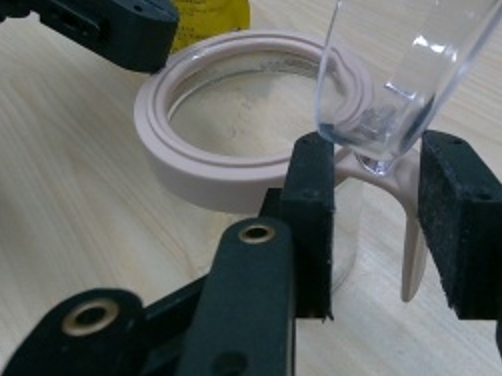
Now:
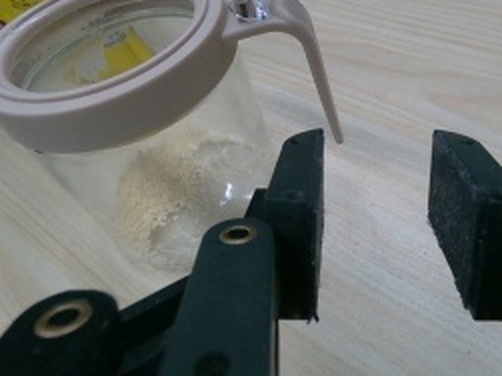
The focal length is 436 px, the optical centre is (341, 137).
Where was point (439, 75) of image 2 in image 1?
out of view
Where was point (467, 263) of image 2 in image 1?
on the gripper
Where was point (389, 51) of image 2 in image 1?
[481, 116]
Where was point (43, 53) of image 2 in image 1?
[227, 73]
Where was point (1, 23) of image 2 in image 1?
hidden
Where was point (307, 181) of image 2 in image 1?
on the gripper
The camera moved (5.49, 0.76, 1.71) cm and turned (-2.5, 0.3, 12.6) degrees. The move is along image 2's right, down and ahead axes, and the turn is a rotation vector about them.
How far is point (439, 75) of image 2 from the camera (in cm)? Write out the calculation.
Same point in image 1: out of view, so can't triangulate
Depth by eye ≈ 24.7 cm
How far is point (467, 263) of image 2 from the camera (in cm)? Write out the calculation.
Same point in image 1: it moves with the camera, so can't triangulate
Depth by eye ≈ 8.0 cm
